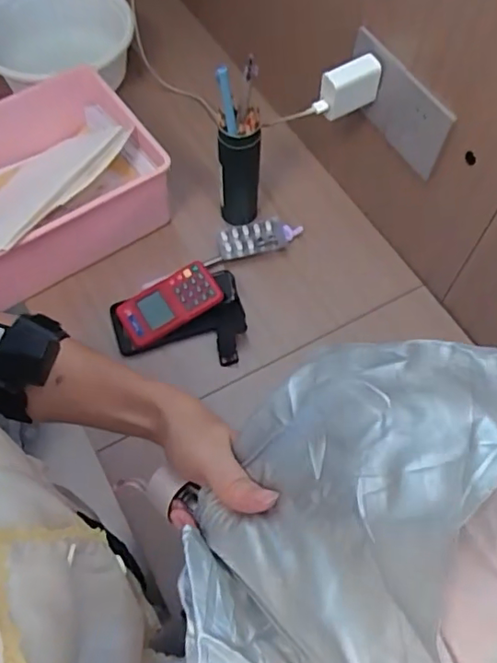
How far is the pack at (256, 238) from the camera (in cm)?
77.2
